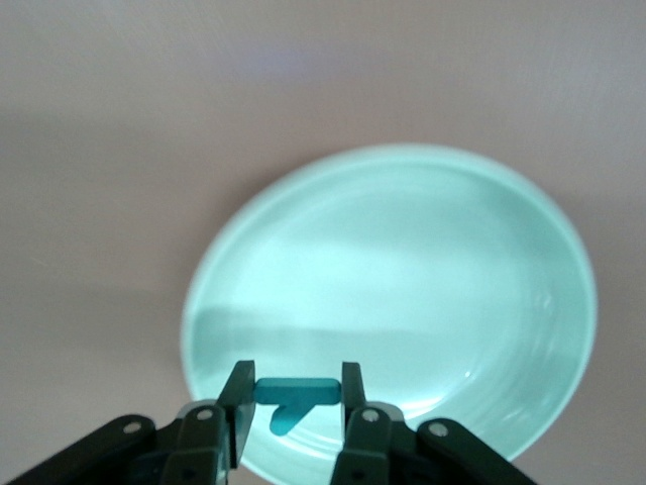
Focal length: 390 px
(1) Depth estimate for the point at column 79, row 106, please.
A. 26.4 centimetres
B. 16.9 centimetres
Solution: B
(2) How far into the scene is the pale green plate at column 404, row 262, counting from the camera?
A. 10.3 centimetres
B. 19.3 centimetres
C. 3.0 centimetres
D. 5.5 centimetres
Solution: B
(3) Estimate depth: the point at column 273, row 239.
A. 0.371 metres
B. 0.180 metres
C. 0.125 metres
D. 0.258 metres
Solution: B
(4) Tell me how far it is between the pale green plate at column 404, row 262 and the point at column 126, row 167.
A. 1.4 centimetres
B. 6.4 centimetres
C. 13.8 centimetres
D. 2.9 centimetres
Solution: C
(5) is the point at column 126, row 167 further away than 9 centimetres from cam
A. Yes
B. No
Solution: A
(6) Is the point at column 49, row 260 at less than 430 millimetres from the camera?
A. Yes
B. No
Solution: A
